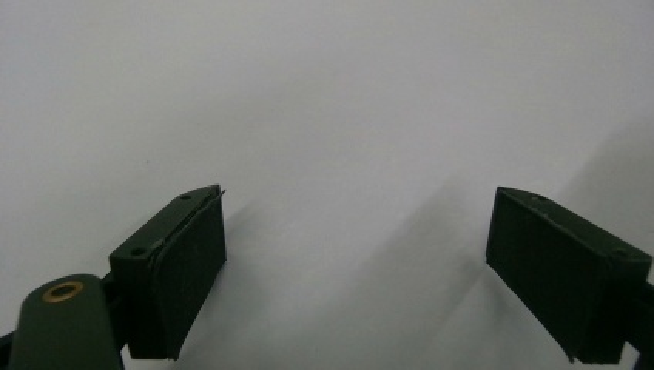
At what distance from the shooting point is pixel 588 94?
0.143 metres

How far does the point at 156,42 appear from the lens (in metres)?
0.140

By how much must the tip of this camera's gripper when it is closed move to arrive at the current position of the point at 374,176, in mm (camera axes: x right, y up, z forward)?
(7, 11, 5)

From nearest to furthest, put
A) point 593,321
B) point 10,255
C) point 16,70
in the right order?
point 593,321, point 10,255, point 16,70

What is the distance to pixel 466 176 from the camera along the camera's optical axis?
121mm

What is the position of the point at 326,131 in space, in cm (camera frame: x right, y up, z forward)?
(0.0, 2.0, 12.6)

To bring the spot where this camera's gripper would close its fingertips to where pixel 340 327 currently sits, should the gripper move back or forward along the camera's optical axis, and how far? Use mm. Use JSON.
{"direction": "back", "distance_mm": 18}

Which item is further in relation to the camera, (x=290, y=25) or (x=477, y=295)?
(x=290, y=25)

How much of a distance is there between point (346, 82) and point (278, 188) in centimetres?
5.5

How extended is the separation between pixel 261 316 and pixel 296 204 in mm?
36

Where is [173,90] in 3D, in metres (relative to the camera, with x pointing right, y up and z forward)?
(-0.060, 0.037, 0.130)

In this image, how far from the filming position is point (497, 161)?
4.91 inches

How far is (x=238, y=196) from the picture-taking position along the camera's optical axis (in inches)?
4.39

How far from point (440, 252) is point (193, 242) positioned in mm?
75

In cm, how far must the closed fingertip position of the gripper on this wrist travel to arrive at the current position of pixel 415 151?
3.2

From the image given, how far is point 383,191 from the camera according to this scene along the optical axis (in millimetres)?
116

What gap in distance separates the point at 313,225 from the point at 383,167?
0.110ft

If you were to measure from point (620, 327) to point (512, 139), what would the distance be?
0.083 metres

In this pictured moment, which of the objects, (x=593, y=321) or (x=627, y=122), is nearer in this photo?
(x=593, y=321)

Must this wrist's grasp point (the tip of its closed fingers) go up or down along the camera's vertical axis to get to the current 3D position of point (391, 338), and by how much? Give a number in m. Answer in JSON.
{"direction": "down", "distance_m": 0.036}

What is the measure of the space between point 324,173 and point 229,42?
0.075 metres

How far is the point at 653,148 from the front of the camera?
132 millimetres

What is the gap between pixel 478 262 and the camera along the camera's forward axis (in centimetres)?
10.7

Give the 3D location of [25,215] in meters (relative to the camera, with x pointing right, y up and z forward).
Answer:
(-0.094, -0.009, 0.104)

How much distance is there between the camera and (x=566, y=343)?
67 millimetres

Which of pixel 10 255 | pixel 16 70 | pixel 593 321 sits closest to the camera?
pixel 593 321

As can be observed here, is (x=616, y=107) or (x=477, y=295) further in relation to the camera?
(x=616, y=107)
